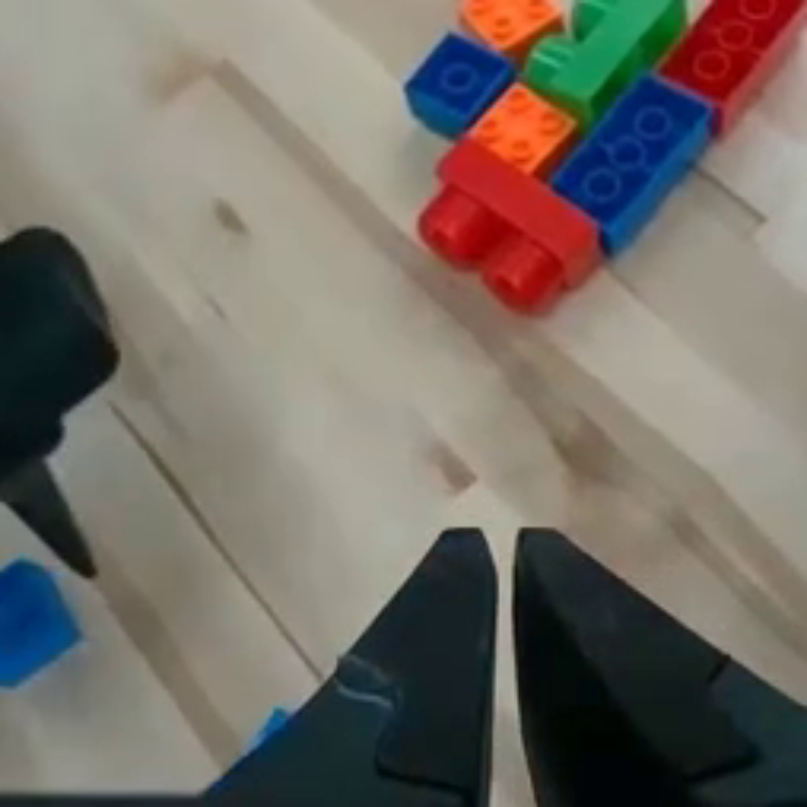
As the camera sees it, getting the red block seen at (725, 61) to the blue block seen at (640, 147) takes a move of 3 cm to the left, 3 cm down and 1 cm back.
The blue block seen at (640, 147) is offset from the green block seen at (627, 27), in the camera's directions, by 0 cm to the right, 5 cm down and 1 cm back.
